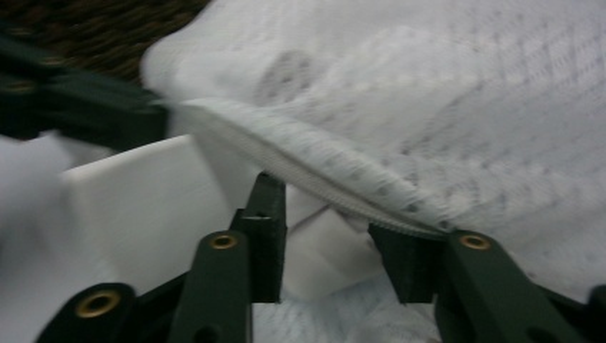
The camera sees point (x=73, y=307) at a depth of 56 mm.
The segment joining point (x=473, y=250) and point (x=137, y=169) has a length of 95 mm.
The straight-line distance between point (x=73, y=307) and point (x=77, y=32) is 199 mm.
